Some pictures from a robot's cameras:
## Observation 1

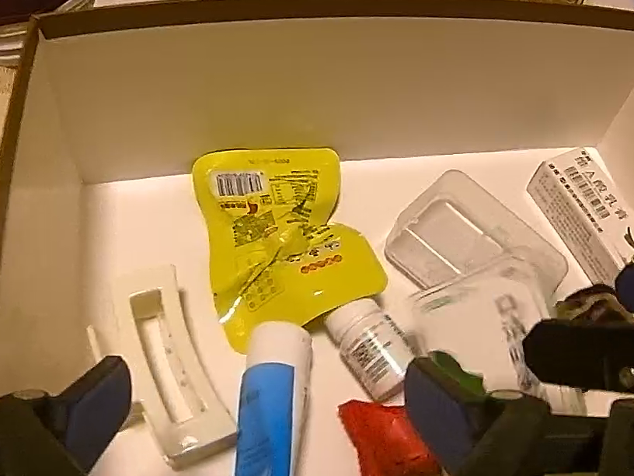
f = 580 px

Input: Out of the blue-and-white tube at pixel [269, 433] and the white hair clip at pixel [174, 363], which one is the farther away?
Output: the white hair clip
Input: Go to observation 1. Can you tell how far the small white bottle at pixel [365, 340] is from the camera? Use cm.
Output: approximately 25.0cm
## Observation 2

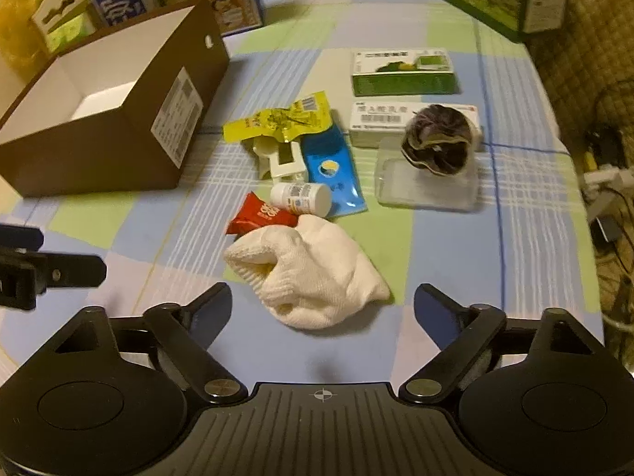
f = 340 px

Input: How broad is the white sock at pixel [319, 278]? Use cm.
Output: approximately 7.9cm
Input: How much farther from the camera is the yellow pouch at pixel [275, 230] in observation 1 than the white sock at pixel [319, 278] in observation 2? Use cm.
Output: 8.1cm
